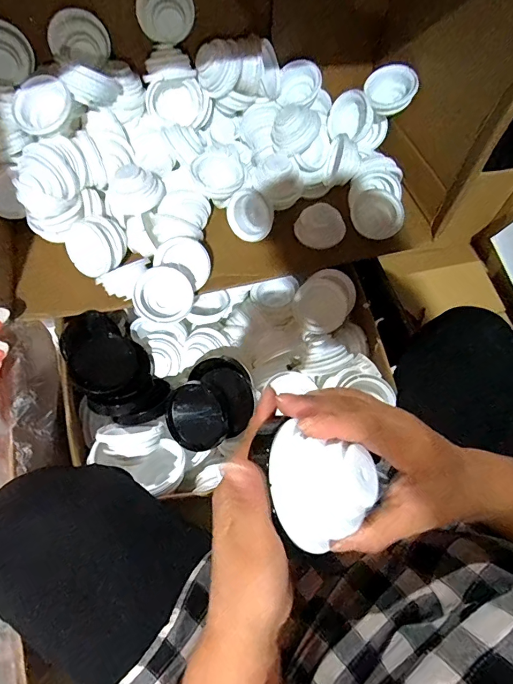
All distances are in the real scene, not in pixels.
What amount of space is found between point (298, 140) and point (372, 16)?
243mm

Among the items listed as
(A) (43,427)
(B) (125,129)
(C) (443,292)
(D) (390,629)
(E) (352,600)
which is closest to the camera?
(D) (390,629)

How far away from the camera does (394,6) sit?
63.7 centimetres

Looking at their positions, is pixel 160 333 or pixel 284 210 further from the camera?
pixel 284 210

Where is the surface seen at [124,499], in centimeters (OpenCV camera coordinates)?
(-15.0, 18.0, 47.7)

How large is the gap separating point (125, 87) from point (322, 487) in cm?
64.5

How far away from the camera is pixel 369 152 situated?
2.377 ft

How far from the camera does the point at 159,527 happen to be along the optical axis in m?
0.478

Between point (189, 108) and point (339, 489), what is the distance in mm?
649

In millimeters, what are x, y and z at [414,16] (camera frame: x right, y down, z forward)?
(233, -480, 618)

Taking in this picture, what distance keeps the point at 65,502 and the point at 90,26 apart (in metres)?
0.625

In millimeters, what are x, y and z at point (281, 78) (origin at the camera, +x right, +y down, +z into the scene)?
(45, -467, 744)

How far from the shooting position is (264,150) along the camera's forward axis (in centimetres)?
70.2

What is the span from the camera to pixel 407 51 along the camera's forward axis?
66.0 cm

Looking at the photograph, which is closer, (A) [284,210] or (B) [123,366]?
(B) [123,366]

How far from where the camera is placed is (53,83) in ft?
1.860

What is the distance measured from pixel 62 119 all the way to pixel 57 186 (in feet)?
0.302

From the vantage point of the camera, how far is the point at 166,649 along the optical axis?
1.173 feet

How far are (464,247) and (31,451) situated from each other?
1160 millimetres

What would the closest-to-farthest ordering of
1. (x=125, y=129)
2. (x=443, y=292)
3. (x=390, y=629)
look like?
(x=390, y=629) → (x=125, y=129) → (x=443, y=292)

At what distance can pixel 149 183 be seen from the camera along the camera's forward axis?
0.614m

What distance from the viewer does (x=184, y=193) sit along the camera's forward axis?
0.647 m
